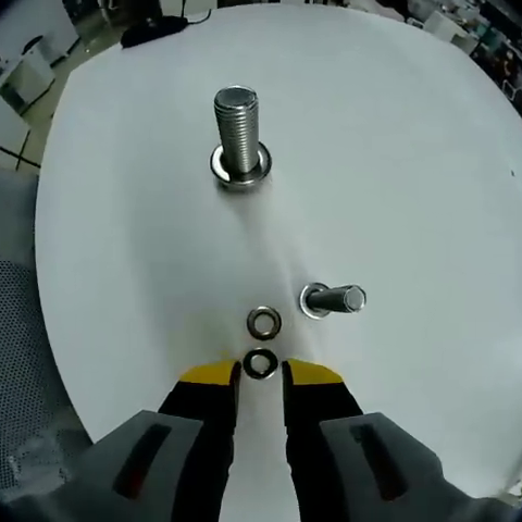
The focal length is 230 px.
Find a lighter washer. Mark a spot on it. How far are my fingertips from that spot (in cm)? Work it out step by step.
Where the fingertips would meet: at (270, 354), depth: about 12.8 cm
Lighter washer: at (264, 322), depth: about 12.6 cm
Ahead = object depth - fingertip depth = 12.6 - 12.8 = -0.2 cm
Right of the fingertips: about -0.4 cm
Down from the fingertips: about -2.1 cm
Total distance = sqrt(ahead^2 + right^2 + down^2) = sqrt((-0.2)^2 + (-0.4)^2 + (-2.1)^2) = 2.1 cm
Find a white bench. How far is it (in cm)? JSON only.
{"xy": [410, 141], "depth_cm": 15.1}
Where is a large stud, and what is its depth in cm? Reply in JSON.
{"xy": [237, 133], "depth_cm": 9.5}
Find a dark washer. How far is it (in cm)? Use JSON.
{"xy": [261, 364], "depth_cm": 12.2}
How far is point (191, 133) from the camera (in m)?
0.152
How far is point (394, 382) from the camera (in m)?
0.117
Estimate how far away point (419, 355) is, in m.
0.119
